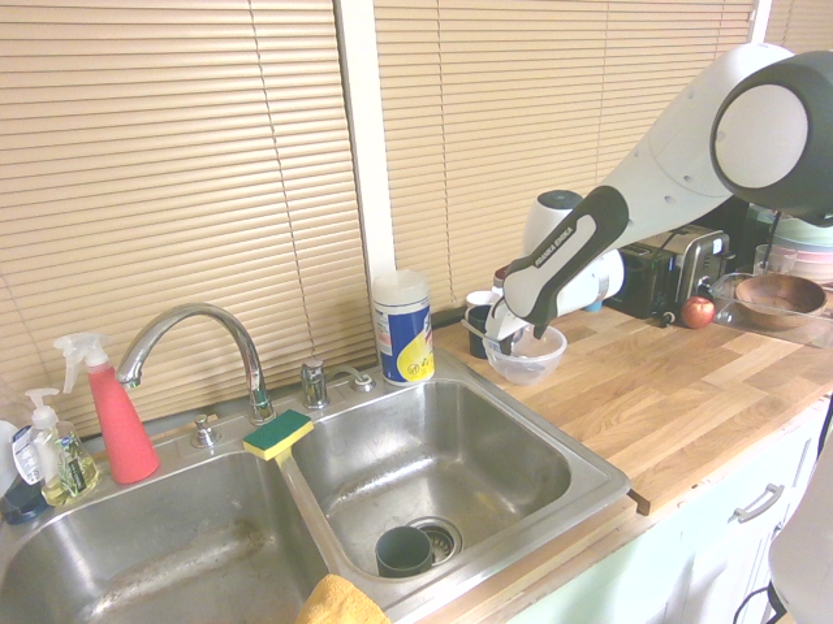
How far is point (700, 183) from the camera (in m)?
0.50
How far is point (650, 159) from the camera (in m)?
0.53
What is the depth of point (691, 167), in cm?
49.4
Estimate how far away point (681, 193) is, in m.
0.52
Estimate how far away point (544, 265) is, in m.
0.66
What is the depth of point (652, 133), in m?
0.53
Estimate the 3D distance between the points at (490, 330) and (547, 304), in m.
0.22
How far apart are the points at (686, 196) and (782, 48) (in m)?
0.14
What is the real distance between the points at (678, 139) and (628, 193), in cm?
7.4
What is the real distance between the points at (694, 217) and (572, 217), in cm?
12.7
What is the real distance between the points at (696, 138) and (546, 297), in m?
0.26
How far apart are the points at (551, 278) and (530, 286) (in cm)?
4.0
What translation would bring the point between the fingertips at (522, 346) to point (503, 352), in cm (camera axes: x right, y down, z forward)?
-4.3, 1.1, -2.4
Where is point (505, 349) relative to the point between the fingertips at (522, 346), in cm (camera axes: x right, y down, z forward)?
-4.1, 0.2, -4.5
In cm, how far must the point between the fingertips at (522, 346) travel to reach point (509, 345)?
8.0
